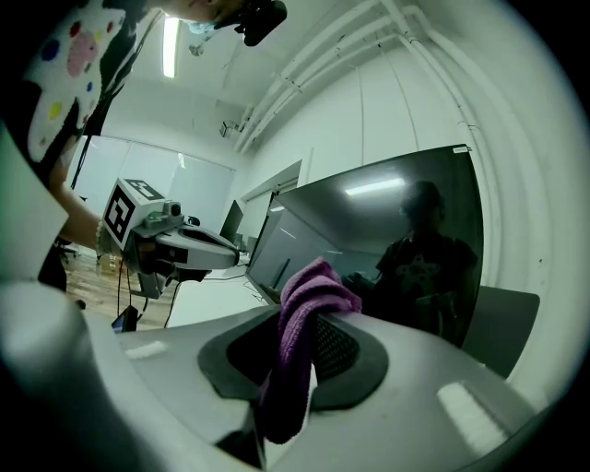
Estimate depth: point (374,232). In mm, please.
199 millimetres.

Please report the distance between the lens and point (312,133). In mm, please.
It's roughly 1174 millimetres from the lens.

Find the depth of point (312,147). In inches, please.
Approximately 44.1 inches.

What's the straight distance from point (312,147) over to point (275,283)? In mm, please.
They're about 1200 millimetres apart.

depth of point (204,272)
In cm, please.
Its depth is about 17.6 centimetres.

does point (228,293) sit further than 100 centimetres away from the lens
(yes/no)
No.

